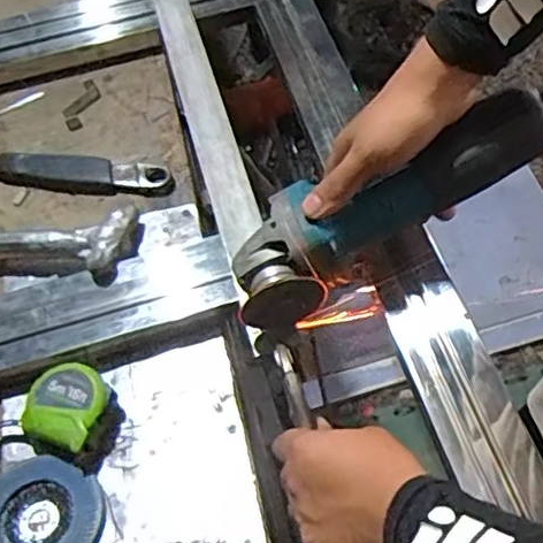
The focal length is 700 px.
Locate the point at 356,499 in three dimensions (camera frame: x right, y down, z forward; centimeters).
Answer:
(5.6, 14.9, 45.8)

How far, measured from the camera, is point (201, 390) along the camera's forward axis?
1.925 feet

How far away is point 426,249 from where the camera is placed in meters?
0.556

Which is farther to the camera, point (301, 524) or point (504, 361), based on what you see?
point (504, 361)

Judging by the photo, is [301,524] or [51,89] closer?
[301,524]

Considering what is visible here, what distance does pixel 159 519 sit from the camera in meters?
0.531

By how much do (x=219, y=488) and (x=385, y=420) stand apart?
2.871ft

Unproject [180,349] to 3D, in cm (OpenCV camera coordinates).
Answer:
(-7.9, 6.7, 61.4)

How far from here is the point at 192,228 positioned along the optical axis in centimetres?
67.6

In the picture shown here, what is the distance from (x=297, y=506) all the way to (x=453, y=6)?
1.183ft

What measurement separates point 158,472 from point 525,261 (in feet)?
3.868

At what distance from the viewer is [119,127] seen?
0.763 metres

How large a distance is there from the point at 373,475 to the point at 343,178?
8.15 inches

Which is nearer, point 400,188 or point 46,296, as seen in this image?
point 400,188

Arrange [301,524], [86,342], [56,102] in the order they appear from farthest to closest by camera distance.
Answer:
[56,102], [86,342], [301,524]

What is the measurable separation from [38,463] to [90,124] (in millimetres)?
372

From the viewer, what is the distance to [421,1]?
2.078 m

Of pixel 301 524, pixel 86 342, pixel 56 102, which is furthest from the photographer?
pixel 56 102

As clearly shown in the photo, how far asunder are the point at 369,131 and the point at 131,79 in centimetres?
40.0

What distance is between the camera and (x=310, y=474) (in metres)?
0.485

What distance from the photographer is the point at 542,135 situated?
515 mm

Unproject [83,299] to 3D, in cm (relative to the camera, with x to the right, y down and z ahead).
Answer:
(-16.0, 2.4, 60.7)

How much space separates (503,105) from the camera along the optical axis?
0.519 meters
